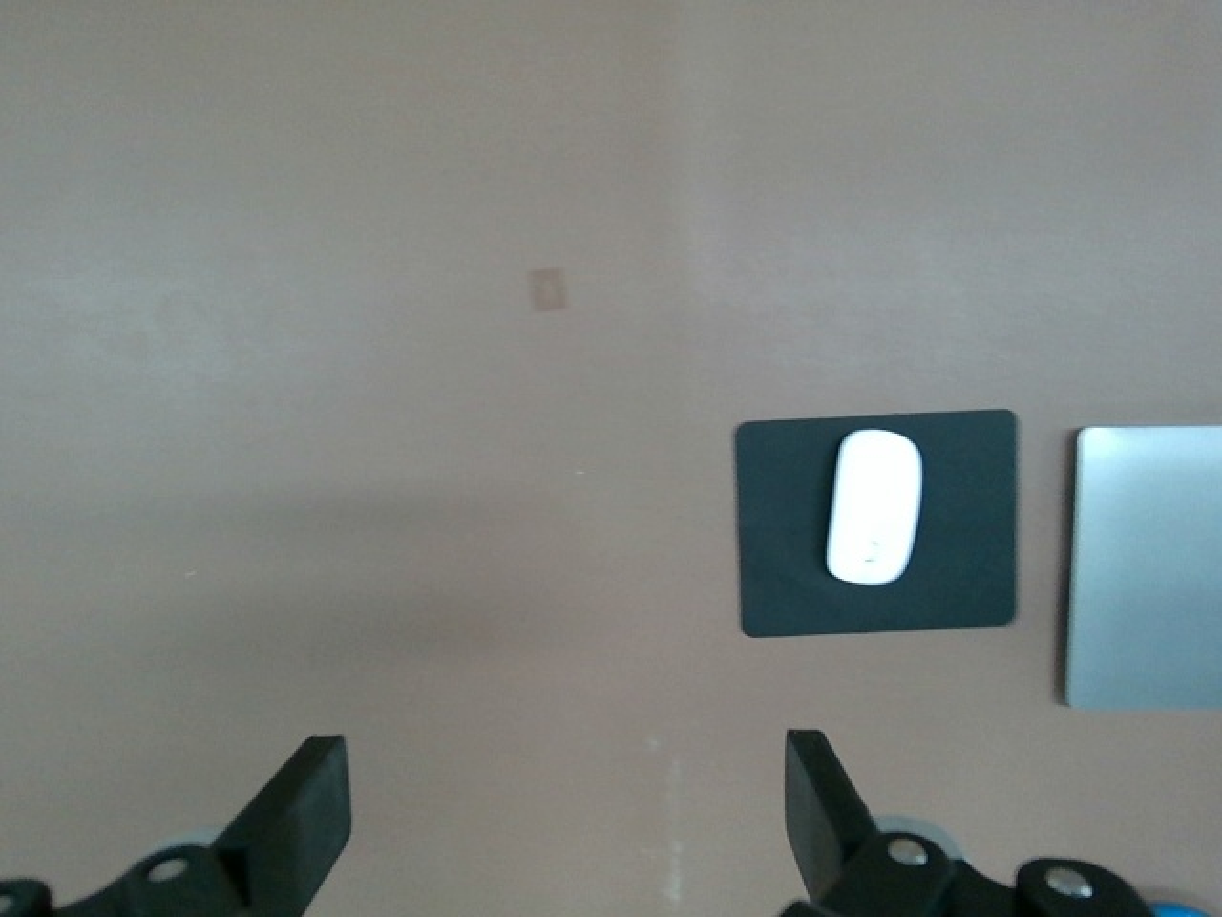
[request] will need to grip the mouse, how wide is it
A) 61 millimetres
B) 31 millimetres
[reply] A
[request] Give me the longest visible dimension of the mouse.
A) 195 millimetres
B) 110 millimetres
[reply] B
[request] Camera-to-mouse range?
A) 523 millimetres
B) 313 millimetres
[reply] A
